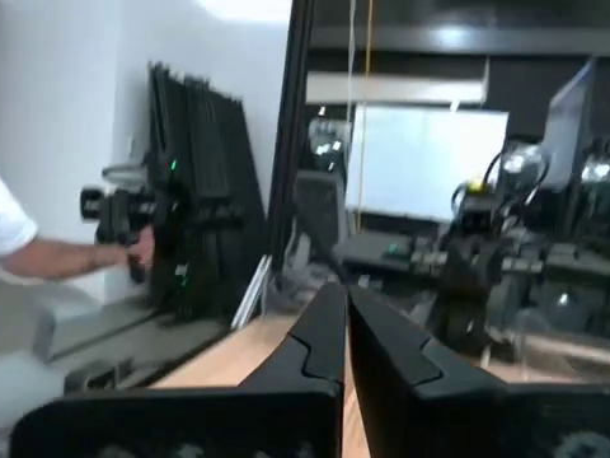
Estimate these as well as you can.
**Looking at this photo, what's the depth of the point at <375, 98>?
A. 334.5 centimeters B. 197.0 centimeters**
A

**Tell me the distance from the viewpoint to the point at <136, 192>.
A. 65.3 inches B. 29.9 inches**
B

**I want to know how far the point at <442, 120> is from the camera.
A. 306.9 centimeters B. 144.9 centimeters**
A

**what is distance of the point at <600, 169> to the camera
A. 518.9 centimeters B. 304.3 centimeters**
B

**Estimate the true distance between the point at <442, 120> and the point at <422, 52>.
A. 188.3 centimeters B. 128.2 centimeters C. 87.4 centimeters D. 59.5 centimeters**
D

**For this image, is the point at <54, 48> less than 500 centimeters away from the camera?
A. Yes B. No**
A

